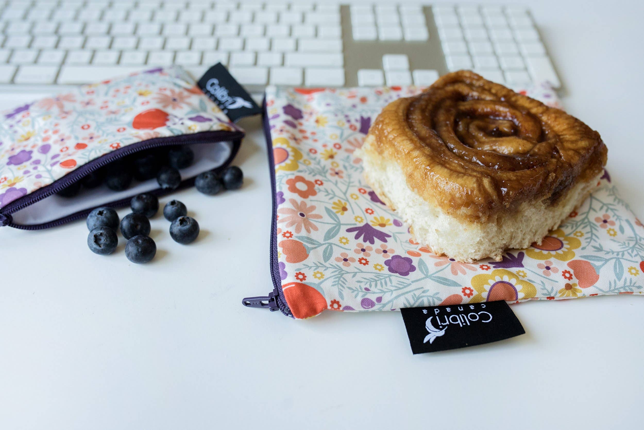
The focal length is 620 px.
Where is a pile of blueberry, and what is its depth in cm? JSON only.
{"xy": [148, 210], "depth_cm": 30.6}
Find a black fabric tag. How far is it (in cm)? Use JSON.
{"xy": [458, 326], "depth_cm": 26.3}
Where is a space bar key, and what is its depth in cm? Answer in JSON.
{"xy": [92, 73], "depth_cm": 38.6}
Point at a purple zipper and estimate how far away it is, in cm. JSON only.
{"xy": [276, 279], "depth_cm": 27.2}
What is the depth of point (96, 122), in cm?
32.9
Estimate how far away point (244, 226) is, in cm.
30.9
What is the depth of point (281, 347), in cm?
26.0
